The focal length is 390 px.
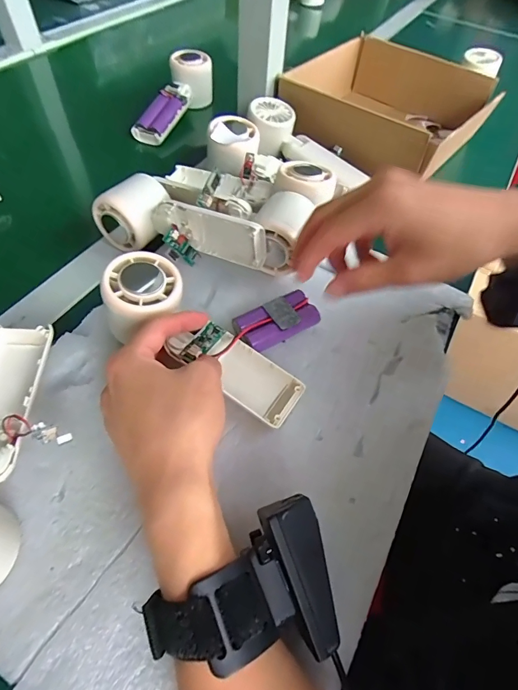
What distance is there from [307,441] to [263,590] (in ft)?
0.351

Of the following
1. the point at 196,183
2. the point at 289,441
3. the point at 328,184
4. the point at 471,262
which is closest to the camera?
the point at 471,262

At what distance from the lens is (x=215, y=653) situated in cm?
15.1

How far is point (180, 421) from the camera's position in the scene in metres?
0.196

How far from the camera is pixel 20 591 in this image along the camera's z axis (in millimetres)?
214

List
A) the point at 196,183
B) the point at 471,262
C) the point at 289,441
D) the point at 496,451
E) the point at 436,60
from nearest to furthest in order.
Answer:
the point at 471,262 → the point at 289,441 → the point at 196,183 → the point at 436,60 → the point at 496,451

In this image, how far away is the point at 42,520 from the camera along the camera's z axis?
234mm

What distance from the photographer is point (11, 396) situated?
0.849 feet

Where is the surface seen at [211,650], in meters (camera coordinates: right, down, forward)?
(-0.019, 0.120, 0.152)

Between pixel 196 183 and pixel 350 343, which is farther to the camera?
pixel 196 183

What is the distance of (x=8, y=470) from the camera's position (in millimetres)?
224

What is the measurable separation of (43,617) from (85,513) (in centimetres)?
5.3

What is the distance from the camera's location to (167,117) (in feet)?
1.693

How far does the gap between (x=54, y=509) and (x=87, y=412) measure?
2.55 inches

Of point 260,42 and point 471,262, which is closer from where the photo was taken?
point 471,262

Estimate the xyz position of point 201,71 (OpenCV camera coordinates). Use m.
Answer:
(-0.079, -0.375, 0.532)

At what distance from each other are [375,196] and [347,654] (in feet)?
0.844

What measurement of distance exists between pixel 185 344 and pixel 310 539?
0.152 meters

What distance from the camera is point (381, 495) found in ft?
0.844

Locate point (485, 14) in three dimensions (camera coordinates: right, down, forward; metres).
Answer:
(0.588, -0.858, 1.004)

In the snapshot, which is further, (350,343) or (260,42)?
(260,42)

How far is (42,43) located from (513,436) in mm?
1391

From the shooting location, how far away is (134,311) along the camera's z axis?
0.264m
